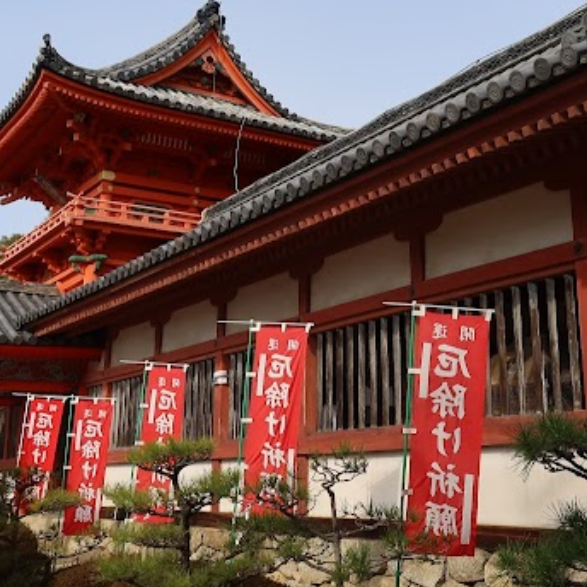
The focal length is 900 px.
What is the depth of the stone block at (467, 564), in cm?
752.0
